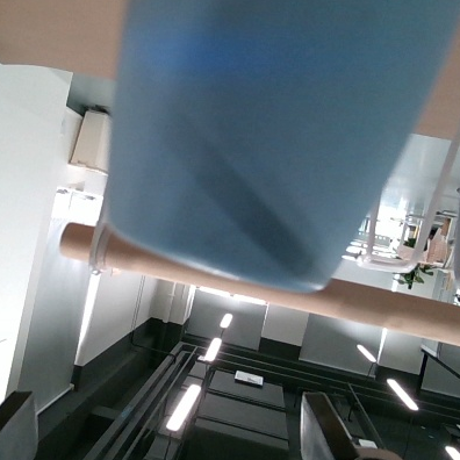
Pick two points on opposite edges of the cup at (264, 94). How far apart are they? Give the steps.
True size ~ 7.7 cm
Edges: (118, 65), (414, 124)
Apparent size = sqrt((414 - 118)**2 + (124 - 65)**2) = 302 px
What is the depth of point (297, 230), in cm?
11.1
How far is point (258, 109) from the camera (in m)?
0.102
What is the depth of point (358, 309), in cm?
15.1
